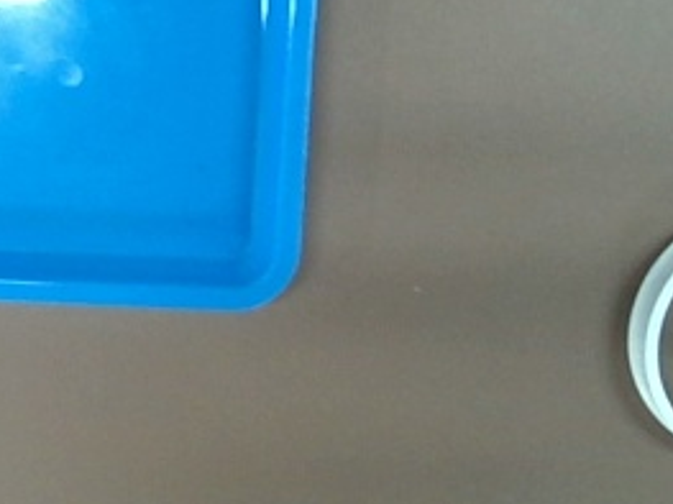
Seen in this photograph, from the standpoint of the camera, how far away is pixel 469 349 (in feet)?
2.093

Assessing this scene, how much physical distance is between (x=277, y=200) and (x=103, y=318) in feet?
0.424

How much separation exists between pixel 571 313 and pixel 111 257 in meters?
0.284

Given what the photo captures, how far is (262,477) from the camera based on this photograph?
2.075ft

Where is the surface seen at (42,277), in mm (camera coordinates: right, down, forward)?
(-171, 15, 559)

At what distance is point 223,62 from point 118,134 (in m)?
0.074

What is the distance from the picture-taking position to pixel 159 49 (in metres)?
0.564

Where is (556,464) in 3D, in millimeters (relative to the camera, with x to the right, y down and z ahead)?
(134, 133, 664)

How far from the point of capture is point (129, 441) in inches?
24.11

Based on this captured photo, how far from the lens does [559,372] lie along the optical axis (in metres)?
0.651

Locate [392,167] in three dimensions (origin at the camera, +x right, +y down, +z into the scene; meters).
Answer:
(0.031, -0.051, 0.605)

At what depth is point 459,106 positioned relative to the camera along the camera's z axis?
1.982 feet

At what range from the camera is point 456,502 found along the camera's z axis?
65.9cm

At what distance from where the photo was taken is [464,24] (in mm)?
594

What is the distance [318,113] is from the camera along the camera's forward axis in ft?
1.936

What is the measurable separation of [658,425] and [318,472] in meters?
0.215

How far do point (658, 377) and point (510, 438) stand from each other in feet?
0.310

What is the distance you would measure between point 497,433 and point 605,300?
105 mm
